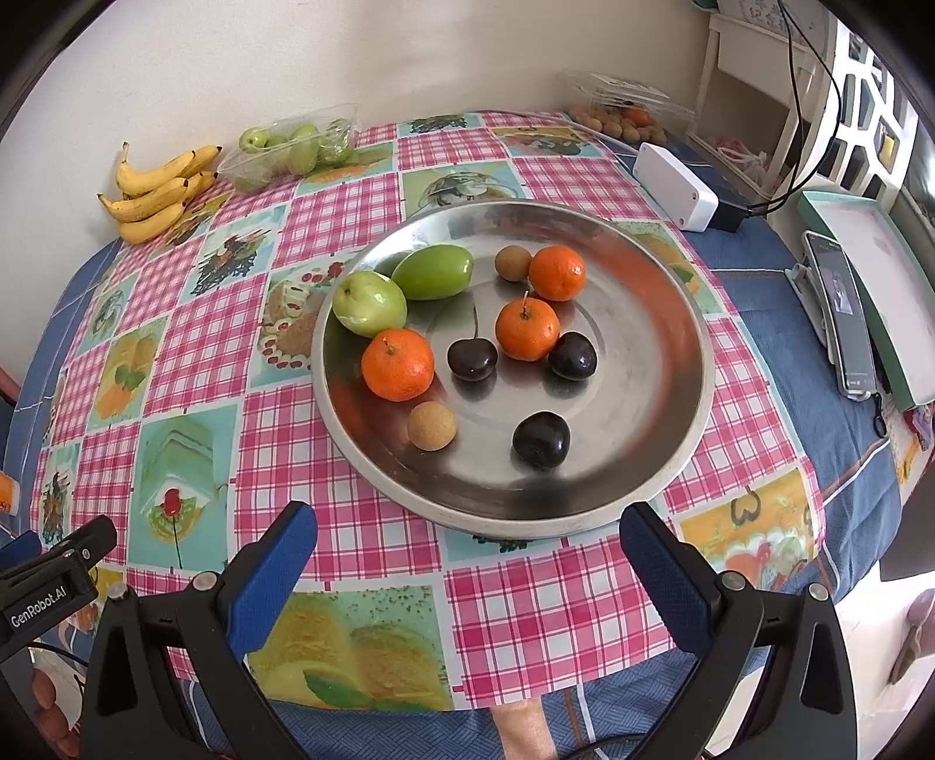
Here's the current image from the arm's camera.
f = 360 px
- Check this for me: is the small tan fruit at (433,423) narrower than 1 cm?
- no
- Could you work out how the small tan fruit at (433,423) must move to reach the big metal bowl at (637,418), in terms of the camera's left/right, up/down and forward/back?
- right: 11.6 cm, up: 0.1 cm, forward: 1.4 cm
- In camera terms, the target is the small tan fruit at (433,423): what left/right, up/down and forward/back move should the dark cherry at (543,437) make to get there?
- left: 5.3 cm, up: 0.6 cm, forward: 0.8 cm
